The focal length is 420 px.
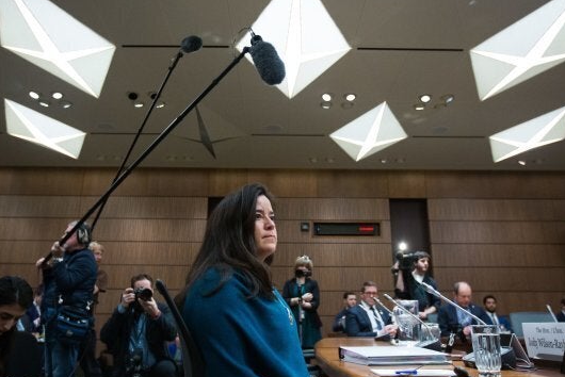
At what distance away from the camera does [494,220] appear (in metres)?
8.35

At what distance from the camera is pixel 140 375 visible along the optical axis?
2.79 m

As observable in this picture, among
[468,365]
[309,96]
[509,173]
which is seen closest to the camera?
[468,365]

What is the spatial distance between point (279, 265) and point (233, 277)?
7153 millimetres

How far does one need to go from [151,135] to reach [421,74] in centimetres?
426

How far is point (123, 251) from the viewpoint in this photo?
8.12 meters

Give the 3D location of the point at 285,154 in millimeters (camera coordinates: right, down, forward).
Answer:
(54, -621, 7751)

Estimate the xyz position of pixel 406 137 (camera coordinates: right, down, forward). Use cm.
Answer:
(209, -85, 699)

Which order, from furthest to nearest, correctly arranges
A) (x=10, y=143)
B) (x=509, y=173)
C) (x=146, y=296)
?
(x=509, y=173)
(x=10, y=143)
(x=146, y=296)

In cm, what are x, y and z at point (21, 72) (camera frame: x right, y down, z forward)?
(-318, -141, 524)

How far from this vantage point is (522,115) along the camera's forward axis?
20.1ft

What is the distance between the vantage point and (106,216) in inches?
325

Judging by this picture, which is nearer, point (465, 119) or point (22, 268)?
point (465, 119)

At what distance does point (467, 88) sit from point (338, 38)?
2058 millimetres

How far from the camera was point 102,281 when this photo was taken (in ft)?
24.4

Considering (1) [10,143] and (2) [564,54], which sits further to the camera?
(1) [10,143]

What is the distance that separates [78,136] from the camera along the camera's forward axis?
7.13m

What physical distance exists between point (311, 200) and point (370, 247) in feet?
4.84

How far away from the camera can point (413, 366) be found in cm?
127

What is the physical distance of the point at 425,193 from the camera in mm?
8469

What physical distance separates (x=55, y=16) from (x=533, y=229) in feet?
28.7

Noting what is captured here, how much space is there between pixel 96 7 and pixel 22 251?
227 inches

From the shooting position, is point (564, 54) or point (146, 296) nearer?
point (146, 296)
